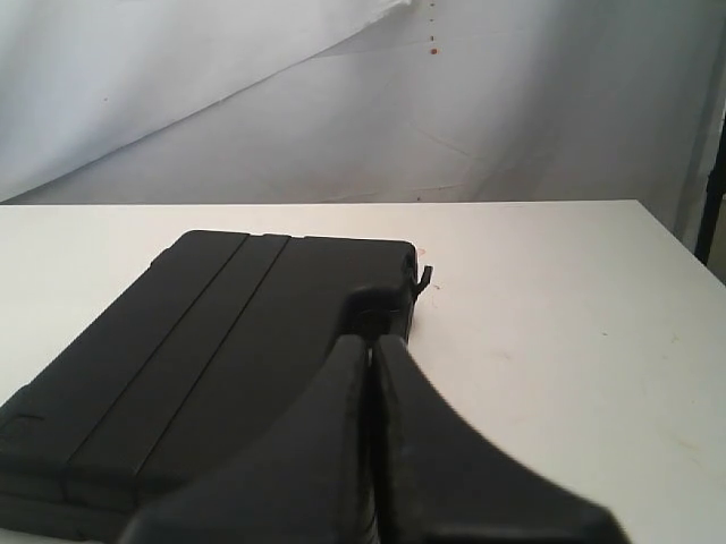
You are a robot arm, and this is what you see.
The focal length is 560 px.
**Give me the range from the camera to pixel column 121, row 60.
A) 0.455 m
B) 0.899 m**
B)

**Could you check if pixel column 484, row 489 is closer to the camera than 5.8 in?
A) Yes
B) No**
A)

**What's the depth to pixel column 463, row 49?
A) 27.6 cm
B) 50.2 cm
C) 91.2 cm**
C)

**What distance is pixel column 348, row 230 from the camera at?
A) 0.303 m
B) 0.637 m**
B)

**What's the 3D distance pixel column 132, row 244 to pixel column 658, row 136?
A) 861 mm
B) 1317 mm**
A)

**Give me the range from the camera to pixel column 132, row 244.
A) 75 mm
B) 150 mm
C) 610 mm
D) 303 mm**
C)

